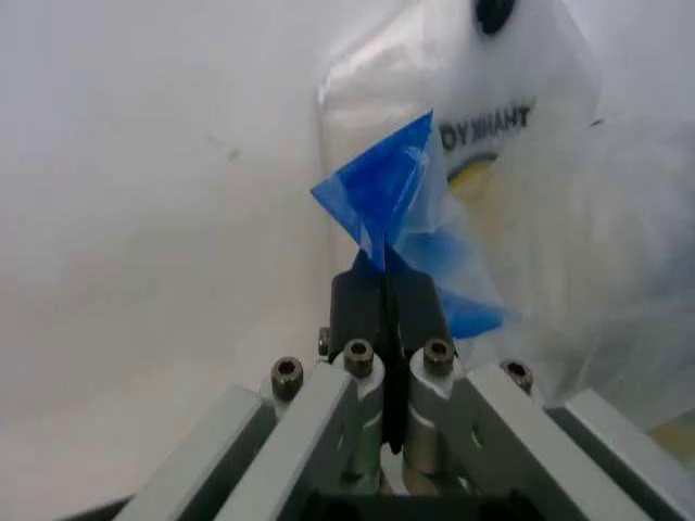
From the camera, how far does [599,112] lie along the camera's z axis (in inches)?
17.39

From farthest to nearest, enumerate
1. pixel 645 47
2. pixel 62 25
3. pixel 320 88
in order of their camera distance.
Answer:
pixel 645 47 → pixel 320 88 → pixel 62 25

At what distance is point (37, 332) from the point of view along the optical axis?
1.163 feet

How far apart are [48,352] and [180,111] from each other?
250 millimetres

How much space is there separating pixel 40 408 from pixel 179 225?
0.801 feet

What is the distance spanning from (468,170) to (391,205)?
26.8cm

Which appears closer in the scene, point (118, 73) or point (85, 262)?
point (118, 73)

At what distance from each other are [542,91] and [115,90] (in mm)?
404

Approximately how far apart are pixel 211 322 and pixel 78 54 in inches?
9.20

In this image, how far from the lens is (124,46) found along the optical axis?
26.7 cm

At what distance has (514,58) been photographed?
0.339 m

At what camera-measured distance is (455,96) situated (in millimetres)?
320

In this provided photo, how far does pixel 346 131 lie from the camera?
330mm

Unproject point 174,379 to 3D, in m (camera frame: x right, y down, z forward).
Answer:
(-0.213, 0.111, 0.440)

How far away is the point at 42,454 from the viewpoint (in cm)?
43.1

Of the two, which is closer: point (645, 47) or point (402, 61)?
point (402, 61)

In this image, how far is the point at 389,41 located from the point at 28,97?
285 millimetres

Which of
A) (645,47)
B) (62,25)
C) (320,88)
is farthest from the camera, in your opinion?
(645,47)

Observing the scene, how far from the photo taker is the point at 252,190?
355 mm

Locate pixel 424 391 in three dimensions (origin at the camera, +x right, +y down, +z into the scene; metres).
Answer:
(0.019, 0.023, 0.085)

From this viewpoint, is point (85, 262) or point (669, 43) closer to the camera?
point (85, 262)

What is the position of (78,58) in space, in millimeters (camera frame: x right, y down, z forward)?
(-199, -114, 262)

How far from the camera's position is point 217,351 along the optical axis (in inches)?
17.29
